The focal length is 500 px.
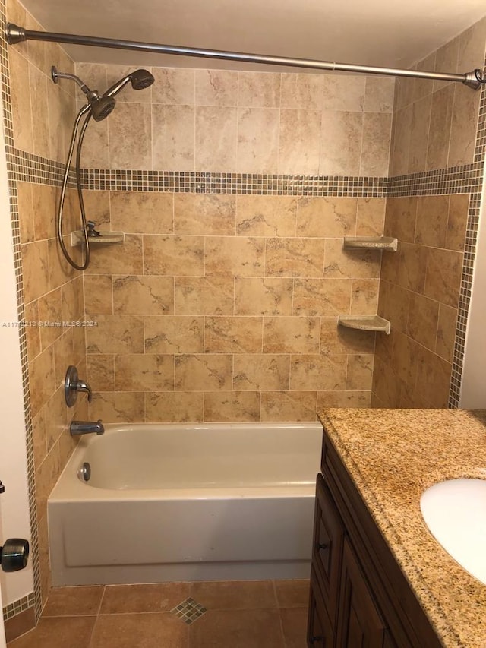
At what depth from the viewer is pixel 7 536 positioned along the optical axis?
5.83 feet

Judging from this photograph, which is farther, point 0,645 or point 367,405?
point 367,405

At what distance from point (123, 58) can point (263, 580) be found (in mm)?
2471

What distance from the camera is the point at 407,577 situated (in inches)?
34.1

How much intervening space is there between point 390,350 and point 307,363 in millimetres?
470

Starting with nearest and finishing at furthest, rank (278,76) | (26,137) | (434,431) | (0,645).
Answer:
(0,645) < (434,431) < (26,137) < (278,76)

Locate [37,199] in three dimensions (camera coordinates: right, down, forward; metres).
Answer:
(-0.79, -0.48, 1.93)

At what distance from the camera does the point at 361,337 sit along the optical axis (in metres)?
2.88

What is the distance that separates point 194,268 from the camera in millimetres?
2705

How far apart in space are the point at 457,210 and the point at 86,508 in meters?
1.92

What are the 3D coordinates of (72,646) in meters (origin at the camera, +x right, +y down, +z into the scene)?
(-0.62, 1.18, 1.84)

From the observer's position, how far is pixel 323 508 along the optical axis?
1.48 metres

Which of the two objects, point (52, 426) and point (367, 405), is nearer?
point (52, 426)

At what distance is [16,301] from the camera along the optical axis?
170 cm

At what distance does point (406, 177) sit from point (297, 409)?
4.53 feet

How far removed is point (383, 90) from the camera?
2609 mm

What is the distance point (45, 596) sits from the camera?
204 cm

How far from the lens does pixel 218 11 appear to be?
1834 mm

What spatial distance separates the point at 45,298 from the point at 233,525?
1222 millimetres

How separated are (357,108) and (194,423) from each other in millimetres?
1911

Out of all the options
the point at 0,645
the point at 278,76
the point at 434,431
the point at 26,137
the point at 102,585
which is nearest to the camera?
the point at 0,645

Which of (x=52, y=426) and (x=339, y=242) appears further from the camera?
(x=339, y=242)

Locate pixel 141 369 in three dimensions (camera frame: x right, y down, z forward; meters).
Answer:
(-0.56, 0.25, 2.80)
